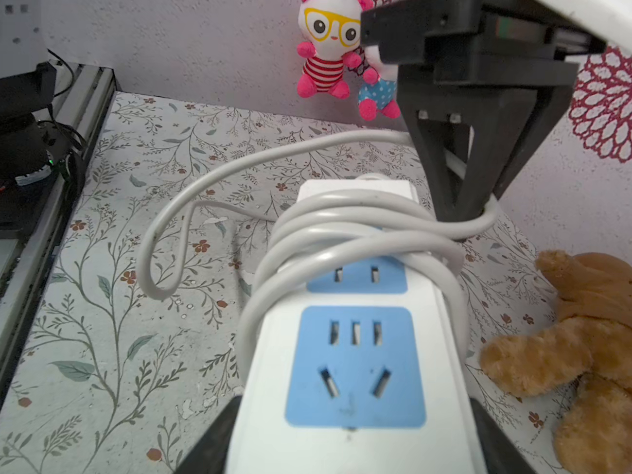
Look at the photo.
### What's the z-distance of the surface at (271, 184) from the camera?
[1] 361 mm [2] 245 mm [3] 533 mm
[3] 533 mm

### Is the gap between the camera and the surface at (424, 420) smaller than 140 mm?
[1] Yes [2] No
[1] Yes

### Now find how far the surface at (621, 285) is from the surface at (67, 40).
[1] 261 mm [2] 402 mm [3] 618 mm [4] 950 mm
[4] 950 mm

### I want to know how far the surface at (346, 234) is from the surface at (548, 276).
[1] 254 mm [2] 430 mm
[2] 430 mm

### The surface at (548, 276) is further than the surface at (346, 234) by how much?
[1] 547 mm [2] 298 mm
[2] 298 mm

### Q: distance between the surface at (41, 205) and the surface at (271, 184)?
[1] 272 mm [2] 425 mm
[1] 272 mm

### What depth would a depth sensor at the camera report for the surface at (41, 205)?
[1] 754 mm [2] 404 mm
[2] 404 mm

